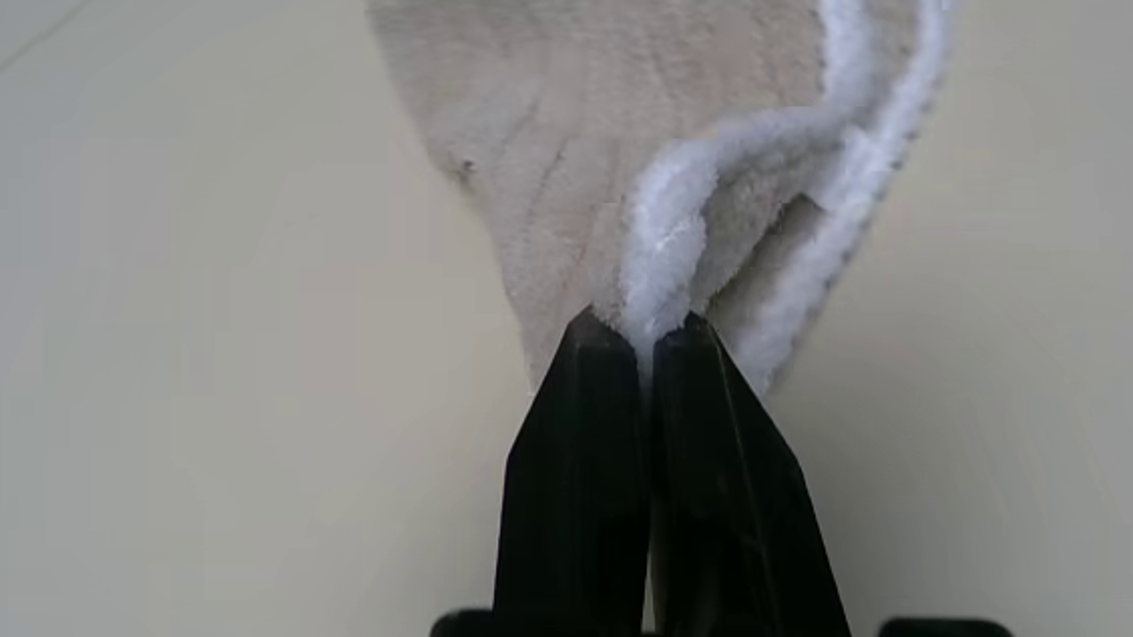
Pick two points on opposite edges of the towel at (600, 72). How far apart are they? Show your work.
Physical size ~ 16.3 cm
Opposite edges: (392, 72), (937, 72)
Apparent size = 937 - 392 = 545 px
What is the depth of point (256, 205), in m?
0.262
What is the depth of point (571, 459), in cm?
8.4
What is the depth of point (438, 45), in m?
0.240
